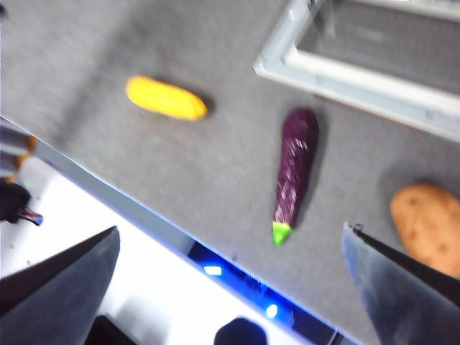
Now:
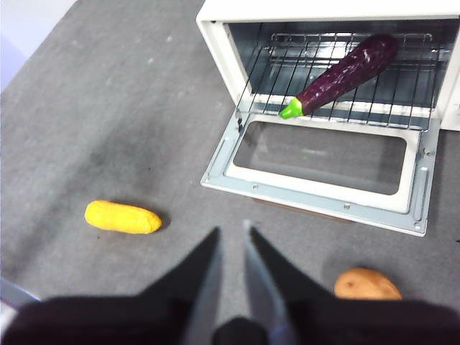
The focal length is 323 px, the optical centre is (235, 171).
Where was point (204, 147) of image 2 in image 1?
[260, 23]
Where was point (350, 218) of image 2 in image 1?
[428, 128]
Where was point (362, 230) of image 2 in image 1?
[437, 143]
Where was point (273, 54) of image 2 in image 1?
out of view
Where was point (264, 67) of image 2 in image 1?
out of view
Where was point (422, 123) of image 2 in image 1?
out of view
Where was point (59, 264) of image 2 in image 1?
[103, 138]
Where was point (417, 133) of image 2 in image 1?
out of view
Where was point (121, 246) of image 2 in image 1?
[164, 129]
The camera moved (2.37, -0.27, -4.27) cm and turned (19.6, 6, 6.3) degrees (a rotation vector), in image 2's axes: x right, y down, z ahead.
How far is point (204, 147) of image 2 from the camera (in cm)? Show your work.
Same point in image 1: (260, 23)
Lens distortion: small
Corrected for the turn = (260, 23) rotated by (-19.6, -6, -6.3) degrees = (216, 143)
Parallax in x = 216 - 204 = 12 px
Pixels from centre = 216 - 235 = -19 px
Depth = (focal length * move right - pixels from centre * move ahead) / parallax = (323 * 2.37 - (-19) * (-4.27)) / 12 = (765.51 - 81.13) / 12 = 684.38 / 12 = 57.0 cm
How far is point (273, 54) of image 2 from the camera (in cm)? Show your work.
Same point in image 1: out of view, so can't triangulate
Depth by eye ≈ 55.0 cm
